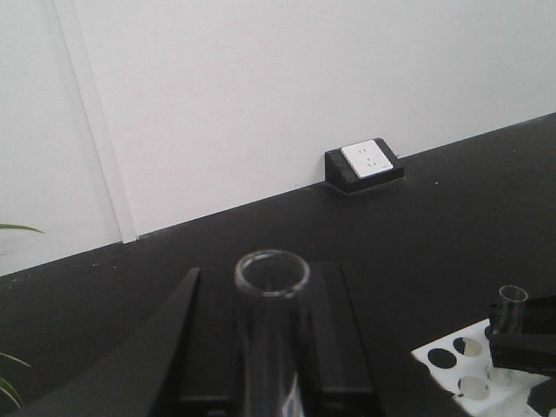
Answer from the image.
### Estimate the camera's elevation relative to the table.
The camera is at 39.2 cm.

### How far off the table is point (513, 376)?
It's 9.4 cm up.

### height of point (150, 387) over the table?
It's 33.9 cm up.

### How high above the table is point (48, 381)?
It's 0.0 cm up.

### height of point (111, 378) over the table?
It's 33.9 cm up.

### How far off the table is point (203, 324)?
It's 32.9 cm up.

